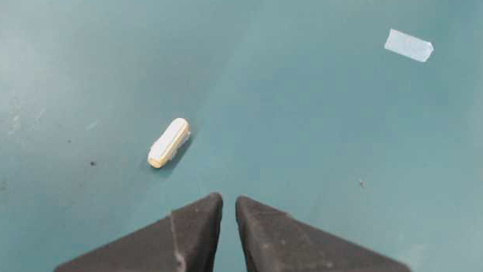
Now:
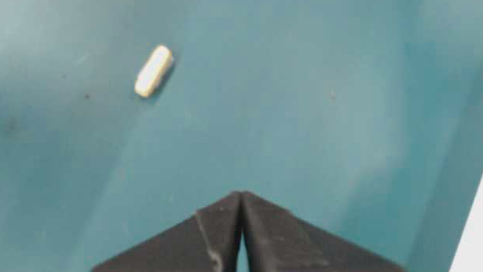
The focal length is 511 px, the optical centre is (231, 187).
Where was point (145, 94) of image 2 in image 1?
[158, 164]
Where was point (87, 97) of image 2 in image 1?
[93, 163]
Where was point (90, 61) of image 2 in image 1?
[100, 130]
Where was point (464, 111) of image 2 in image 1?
out of view
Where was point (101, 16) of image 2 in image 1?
[117, 89]
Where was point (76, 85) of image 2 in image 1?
[82, 151]
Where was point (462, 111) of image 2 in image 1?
out of view
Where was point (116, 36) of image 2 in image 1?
[131, 108]
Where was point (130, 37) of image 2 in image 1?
[146, 110]
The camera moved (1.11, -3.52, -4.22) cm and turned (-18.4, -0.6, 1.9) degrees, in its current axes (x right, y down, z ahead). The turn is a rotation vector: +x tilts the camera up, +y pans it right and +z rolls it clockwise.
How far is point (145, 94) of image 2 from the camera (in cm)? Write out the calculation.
Same point in image 1: (158, 164)
Lens distortion: small
Without the rotation = (158, 164) rotated by (18.4, 0.6, -1.9) degrees = (155, -6)
Shift in y = -6 − 94 = -100 px
Pixels from centre = -6 − 187 = -193 px
Depth = (focal length × move down − pixels from centre × move ahead) ÷ shift = (511 × (-3.52) − (-193) × (-4.22)) ÷ (-100) = (-1798.72 − 814.46) ÷ (-100) = -2613.18 ÷ (-100) = 26.1 cm
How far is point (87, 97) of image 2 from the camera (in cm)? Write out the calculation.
Same point in image 1: (93, 163)
Lens distortion: small
Without the rotation = (93, 163) rotated by (18.4, 0.6, -1.9) degrees = (86, -5)
Shift in y = -5 − 97 = -102 px
Pixels from centre = -5 − 187 = -192 px
Depth = (focal length × move down − pixels from centre × move ahead) ÷ shift = (511 × (-3.52) − (-192) × (-4.22)) ÷ (-102) = (-1798.72 − 810.24) ÷ (-102) = -2608.96 ÷ (-102) = 25.6 cm
